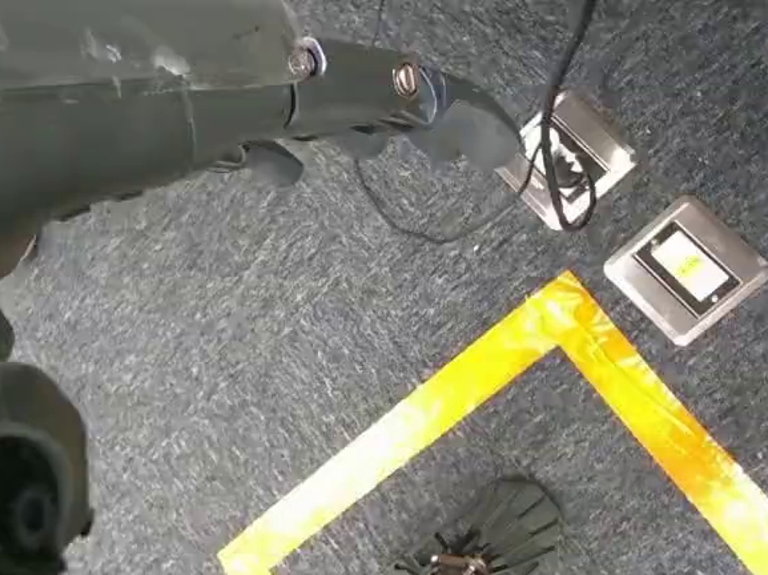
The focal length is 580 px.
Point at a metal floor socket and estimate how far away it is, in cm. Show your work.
Pixel: (684, 269)
Edge pixels: (646, 228), (729, 311)
Apparent span = sqrt((729 - 646)^2 + (311 - 228)^2) = 117 px
True span: about 11.5 cm
Depth = focal length * true span / apparent span = 580 * 11.5 / 117 = 57.0 cm
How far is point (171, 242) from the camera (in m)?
0.813
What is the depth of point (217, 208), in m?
0.792
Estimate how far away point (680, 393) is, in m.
0.579
